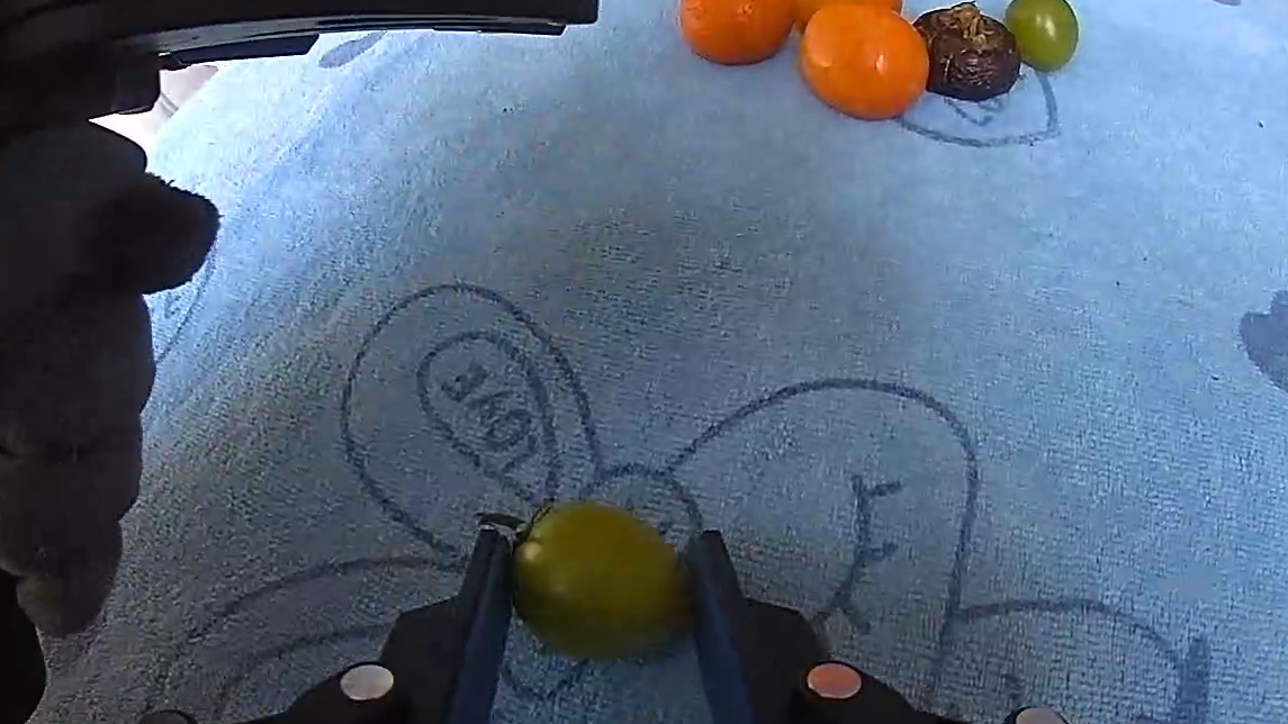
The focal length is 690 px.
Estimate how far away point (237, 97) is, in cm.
30.2
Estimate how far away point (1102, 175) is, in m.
0.16
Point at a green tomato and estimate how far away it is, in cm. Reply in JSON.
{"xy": [1042, 21], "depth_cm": 17.7}
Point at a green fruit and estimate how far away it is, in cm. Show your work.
Position in the image: (599, 585)
Opposite edges: (515, 580), (682, 580)
Size in pixels = 682 − 515 = 167 px
Real size ≈ 2.9 cm
Depth = focal length × real size / size in pixels = 690 × 2.9 / 167 = 12.0 cm
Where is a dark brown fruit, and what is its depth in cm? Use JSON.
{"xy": [973, 56], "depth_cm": 17.5}
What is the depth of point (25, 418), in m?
0.08
